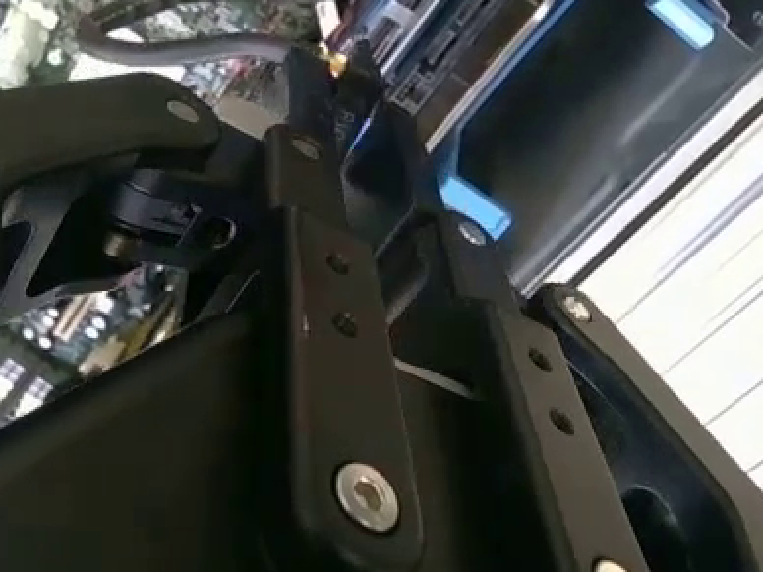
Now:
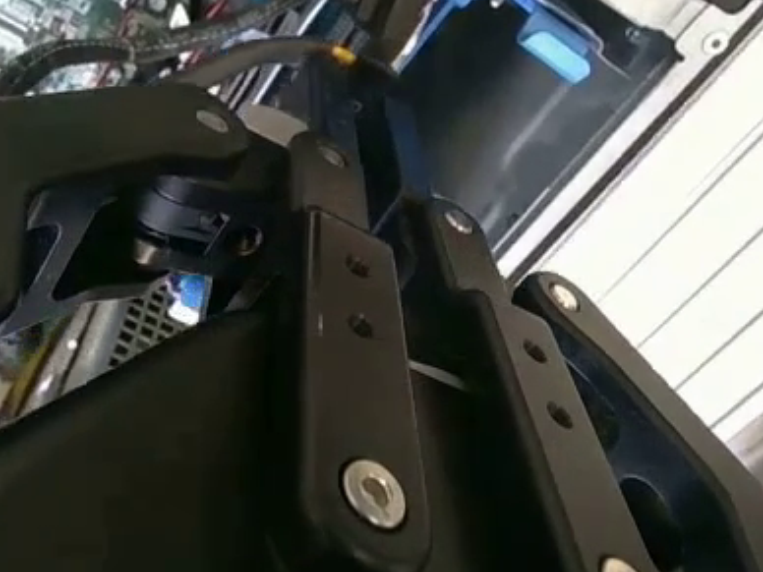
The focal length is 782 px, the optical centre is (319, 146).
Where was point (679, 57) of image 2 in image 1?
out of view
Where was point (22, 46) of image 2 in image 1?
[181, 24]
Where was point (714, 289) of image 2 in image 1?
out of view
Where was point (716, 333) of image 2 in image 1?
out of view
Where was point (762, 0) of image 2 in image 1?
out of view
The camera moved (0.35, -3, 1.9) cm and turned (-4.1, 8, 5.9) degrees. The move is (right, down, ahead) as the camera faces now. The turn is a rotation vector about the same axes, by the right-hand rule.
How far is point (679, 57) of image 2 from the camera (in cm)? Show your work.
In image 1: out of view, so can't triangulate
Depth by eye ≈ 16.1 cm
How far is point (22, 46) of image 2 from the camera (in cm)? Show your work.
In image 1: (181, 24)
Lens distortion: small
Without the rotation = (181, 24) rotated by (4.1, -8, -5.9) degrees = (47, -18)
Parallax in y = -18 − 46 = -64 px
Pixels from centre = -18 − 146 = -164 px
Depth = (focal length × move down − pixels from centre × move ahead) / parallax = (782 × (-3) − (-164) × 1.9) / (-64) = (-2346 − (-311.6)) / (-64) = -2034.4 / (-64) = 31.8 cm
